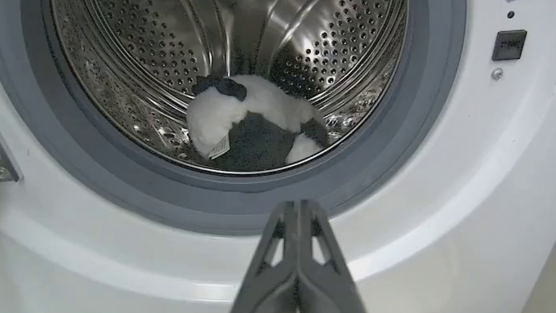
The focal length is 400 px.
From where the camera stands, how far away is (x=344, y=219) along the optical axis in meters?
0.392

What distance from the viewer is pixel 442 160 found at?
14.19 inches

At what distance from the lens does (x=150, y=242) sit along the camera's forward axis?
40.5 cm

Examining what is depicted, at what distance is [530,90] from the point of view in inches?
12.73

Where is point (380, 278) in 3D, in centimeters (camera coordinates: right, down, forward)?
(10.8, 12.7, 40.7)

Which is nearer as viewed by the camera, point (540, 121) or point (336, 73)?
point (540, 121)

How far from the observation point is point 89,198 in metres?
0.379

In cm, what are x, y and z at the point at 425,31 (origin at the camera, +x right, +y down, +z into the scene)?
(11.2, -9.5, 31.0)

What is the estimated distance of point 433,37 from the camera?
11.96 inches

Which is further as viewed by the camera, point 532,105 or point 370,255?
point 370,255

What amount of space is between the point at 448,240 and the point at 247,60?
0.510 m

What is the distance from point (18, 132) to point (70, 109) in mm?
45

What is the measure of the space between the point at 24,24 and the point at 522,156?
1.324 feet

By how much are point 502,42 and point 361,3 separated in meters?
0.448

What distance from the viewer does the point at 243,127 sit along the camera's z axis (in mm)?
507

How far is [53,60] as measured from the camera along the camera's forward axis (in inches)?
13.96

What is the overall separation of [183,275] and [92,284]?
90 millimetres

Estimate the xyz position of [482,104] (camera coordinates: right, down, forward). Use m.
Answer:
(0.172, -0.045, 0.334)

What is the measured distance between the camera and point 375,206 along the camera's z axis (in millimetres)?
386

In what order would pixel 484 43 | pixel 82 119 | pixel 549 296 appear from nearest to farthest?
pixel 484 43
pixel 82 119
pixel 549 296

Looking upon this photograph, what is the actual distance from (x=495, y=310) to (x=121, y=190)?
0.446 m

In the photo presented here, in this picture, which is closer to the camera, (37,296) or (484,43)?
(484,43)

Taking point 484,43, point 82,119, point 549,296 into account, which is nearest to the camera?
point 484,43
